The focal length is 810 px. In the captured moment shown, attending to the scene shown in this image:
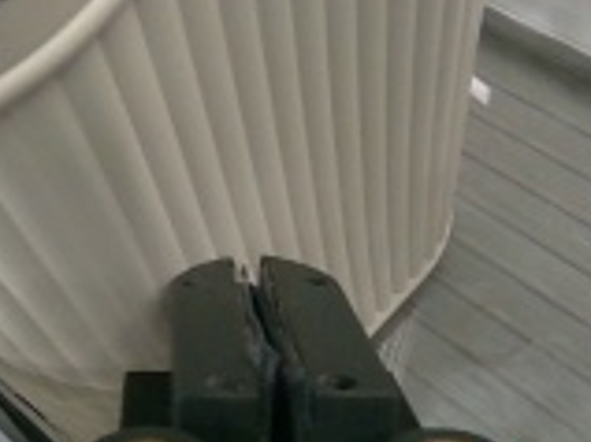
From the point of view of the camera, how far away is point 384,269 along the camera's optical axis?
6.19 inches

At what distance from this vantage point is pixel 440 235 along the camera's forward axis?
175 mm

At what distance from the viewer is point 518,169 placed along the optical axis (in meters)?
0.19

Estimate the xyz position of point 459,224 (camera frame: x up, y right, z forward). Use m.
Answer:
(-0.001, 0.035, 0.186)

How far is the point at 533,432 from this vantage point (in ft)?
0.53

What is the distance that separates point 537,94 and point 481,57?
1.7cm

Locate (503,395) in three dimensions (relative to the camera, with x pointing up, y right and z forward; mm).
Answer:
(-35, 41, 167)

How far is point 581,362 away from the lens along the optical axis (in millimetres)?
169

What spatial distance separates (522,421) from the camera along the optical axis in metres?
0.16

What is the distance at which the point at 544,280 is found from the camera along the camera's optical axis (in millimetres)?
179

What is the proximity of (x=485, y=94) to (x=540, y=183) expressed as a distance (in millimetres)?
27

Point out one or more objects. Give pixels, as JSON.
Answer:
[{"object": "cream bottle", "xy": [172, 72]}]

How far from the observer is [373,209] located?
13.1cm
